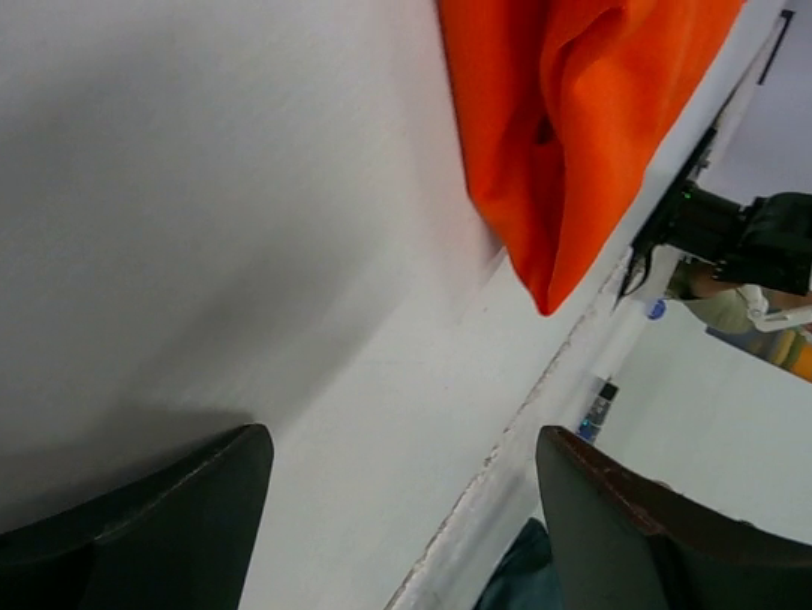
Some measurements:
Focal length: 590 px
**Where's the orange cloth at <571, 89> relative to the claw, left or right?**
Right, judging by the image.

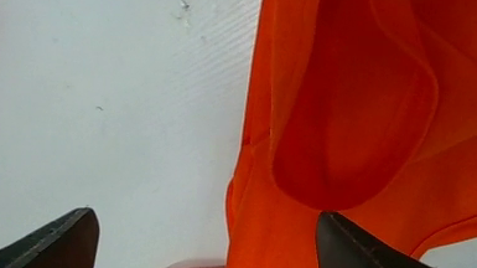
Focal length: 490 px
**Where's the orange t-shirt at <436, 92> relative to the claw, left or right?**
Right, judging by the image.

